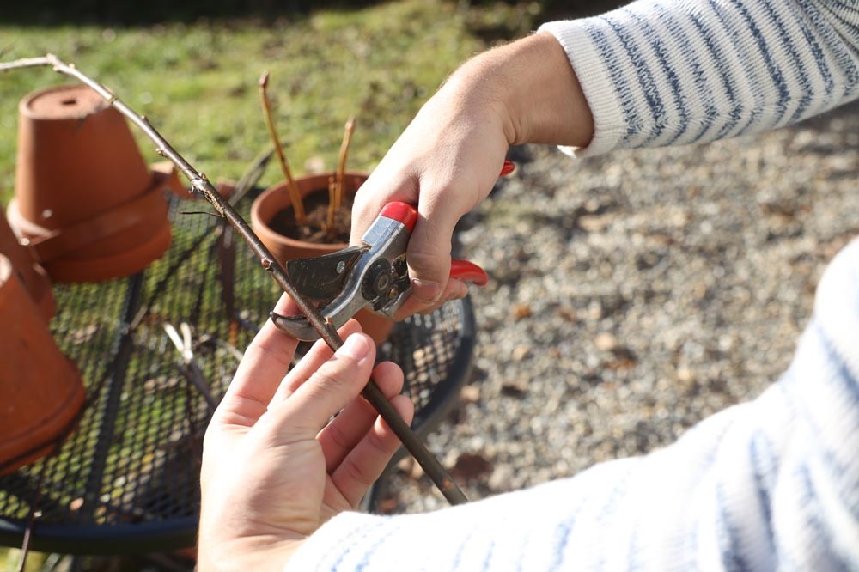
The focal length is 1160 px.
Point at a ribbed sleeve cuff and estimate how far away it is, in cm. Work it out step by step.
Position in the image: (590, 87)
Endpoints: (569, 20), (611, 149)
Size in pixels = √((611 - 569)² + (149 - 20)²) = 136 px
Physical size ≈ 9.2 cm
Depth = focal length · physical size / size in pixels = 1160 · 9.2 / 136 = 78.5 cm
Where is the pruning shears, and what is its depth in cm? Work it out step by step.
Position in the image: (365, 272)
Endpoints: (272, 319), (513, 167)
Size in pixels = √((513 - 272)² + (319 - 167)²) = 285 px
Physical size ≈ 17.8 cm
Depth = focal length · physical size / size in pixels = 1160 · 17.8 / 285 = 72.4 cm
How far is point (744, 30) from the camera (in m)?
0.799
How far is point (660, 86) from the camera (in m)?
0.790
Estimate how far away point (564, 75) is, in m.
0.786
